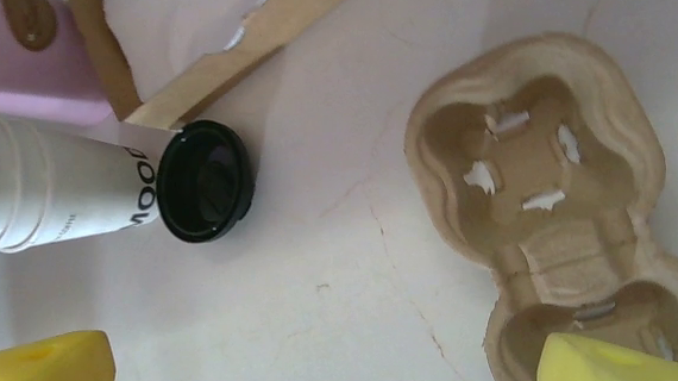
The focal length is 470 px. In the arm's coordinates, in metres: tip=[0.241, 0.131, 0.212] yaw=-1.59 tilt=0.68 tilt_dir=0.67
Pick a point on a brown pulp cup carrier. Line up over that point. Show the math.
Brown pulp cup carrier: at (534, 154)
Going straight down, the gripper lands at: (467, 268)
Offset right in the picture ≈ 0.030 m
Offset up in the picture ≈ 0.061 m
Picture right, in the arm's axes = (cos(yaw), sin(yaw)) = (cos(-1.59), sin(-1.59)) = (-0.019, -1.000)
Picture up, in the arm's axes = (-sin(yaw), cos(yaw)) = (1.000, -0.019)
Move = offset right * picture right + offset up * picture up = 0.030 * (-0.019, -1.000) + 0.061 * (1.000, -0.019) = (0.060, -0.031) m
New position = tip + move = (0.241, 0.131) + (0.060, -0.031) = (0.301, 0.100) m
Length of the move = sqrt(0.060^2 + (-0.031)^2) = 0.068 m
Lined up already (within 0.02 m)? 0.068 >= 0.02, so no
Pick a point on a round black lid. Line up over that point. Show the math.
Round black lid: at (205, 186)
Going straight down, the gripper lands at: (467, 268)
Offset right in the picture ≈ -0.200 m
Offset up in the picture ≈ 0.046 m
Picture right, in the arm's axes = (cos(yaw), sin(yaw)) = (cos(-1.59), sin(-1.59)) = (-0.019, -1.000)
Picture up, in the arm's axes = (-sin(yaw), cos(yaw)) = (1.000, -0.019)
Move = offset right * picture right + offset up * picture up = -0.200 * (-0.019, -1.000) + 0.046 * (1.000, -0.019) = (0.050, 0.199) m
New position = tip + move = (0.241, 0.131) + (0.050, 0.199) = (0.291, 0.330) m
Length of the move = sqrt(0.050^2 + 0.199^2) = 0.205 m
Lined up already (within 0.02 m)? 0.205 >= 0.02, so no
